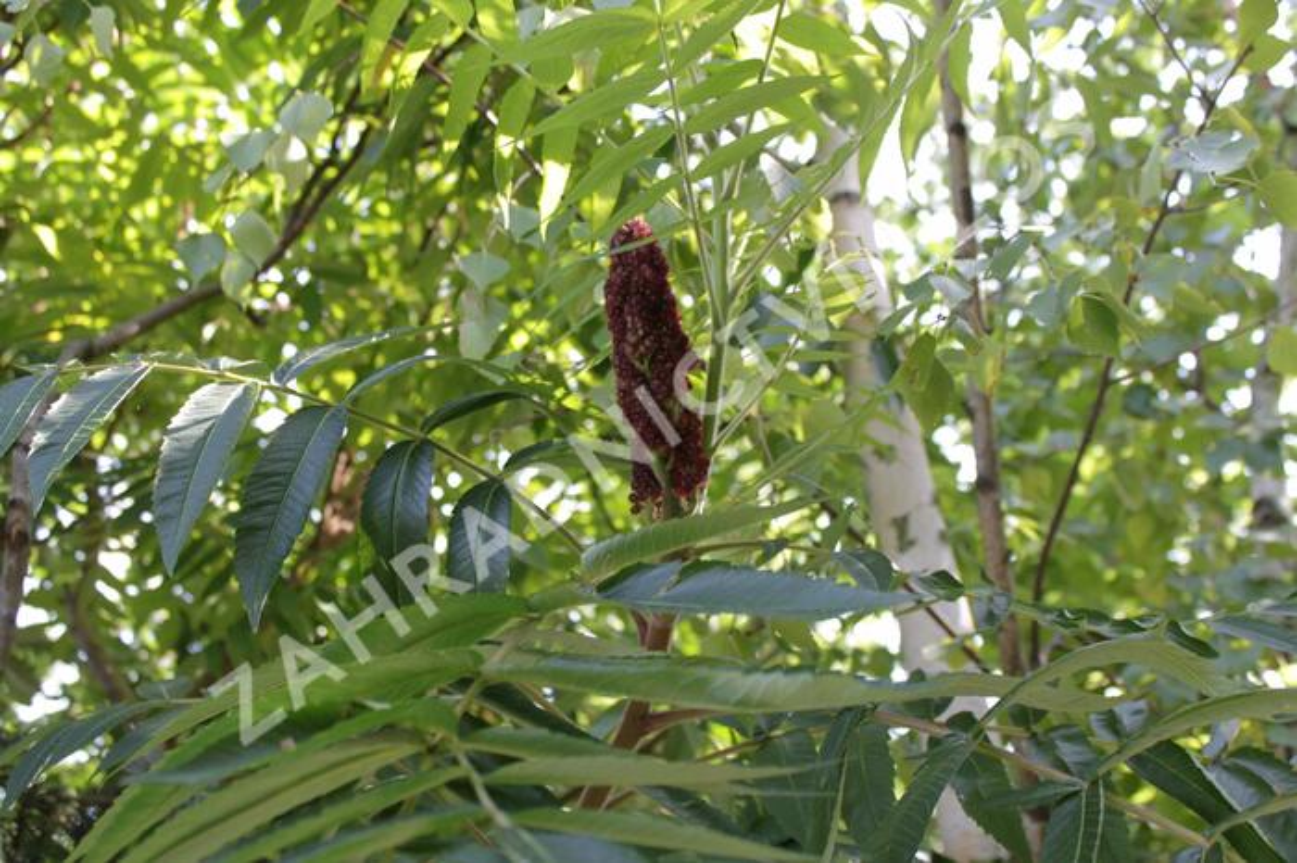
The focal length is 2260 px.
Between the spot at 799,604 and the dark red seed head, the one that comes first in depth is the spot at 799,604.
The Euclidean distance from the spot at 799,604 to the dark red seed head at 653,367 measures 0.299 meters.
The distance from the camera to the spot at 925,652 comes out to 1.753 meters.
Seen from the camera, the spot at 697,678 lies at a depth of 0.932 meters.
The real-world distance between the spot at 697,678 and the spot at 925,652 is approximately 0.847 meters.
The distance from the camera to the spot at 390,493 is 1.196 meters.
